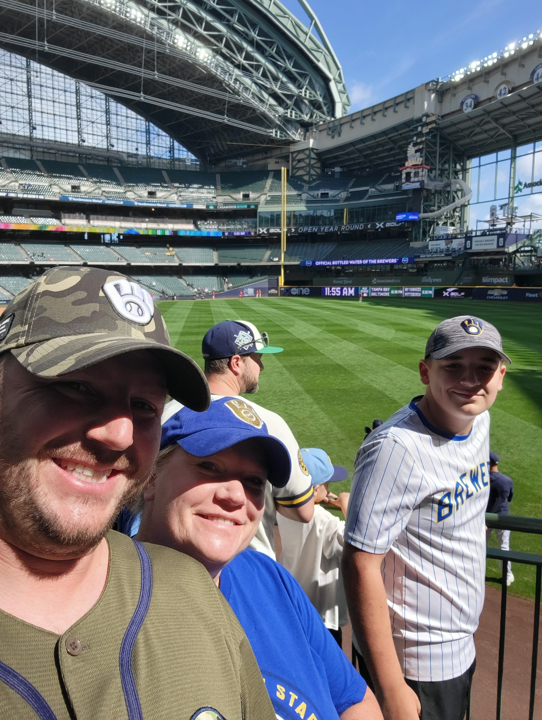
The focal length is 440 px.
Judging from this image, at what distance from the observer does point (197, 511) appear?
1545mm

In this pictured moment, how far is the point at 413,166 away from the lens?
176ft

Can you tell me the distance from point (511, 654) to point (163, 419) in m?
3.66

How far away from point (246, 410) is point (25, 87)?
69.8 metres

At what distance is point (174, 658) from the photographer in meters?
1.06

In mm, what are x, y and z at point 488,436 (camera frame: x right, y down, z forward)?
(1265, 448, 2566)

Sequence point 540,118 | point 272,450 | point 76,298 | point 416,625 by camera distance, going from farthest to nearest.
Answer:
point 540,118
point 416,625
point 272,450
point 76,298

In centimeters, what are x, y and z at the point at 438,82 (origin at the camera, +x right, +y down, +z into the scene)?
(1877, -3116, 4953)

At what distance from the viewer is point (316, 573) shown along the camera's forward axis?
2674mm

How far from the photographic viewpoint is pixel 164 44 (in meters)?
45.8

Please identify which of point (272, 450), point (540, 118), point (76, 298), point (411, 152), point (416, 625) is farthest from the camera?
point (411, 152)

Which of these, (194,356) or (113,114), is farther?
(113,114)

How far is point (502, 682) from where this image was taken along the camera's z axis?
331cm

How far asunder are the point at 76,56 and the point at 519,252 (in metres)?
49.5

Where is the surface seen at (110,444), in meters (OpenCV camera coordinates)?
(-0.42, 0.22, 1.15)

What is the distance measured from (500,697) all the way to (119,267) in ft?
201

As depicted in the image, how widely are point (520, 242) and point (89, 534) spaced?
174 ft

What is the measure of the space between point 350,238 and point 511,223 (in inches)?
868

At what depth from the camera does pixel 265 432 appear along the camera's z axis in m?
1.69

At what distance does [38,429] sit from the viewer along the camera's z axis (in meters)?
1.07

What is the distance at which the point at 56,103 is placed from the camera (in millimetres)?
57625

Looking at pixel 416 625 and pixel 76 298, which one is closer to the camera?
pixel 76 298

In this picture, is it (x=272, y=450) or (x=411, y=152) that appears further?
(x=411, y=152)
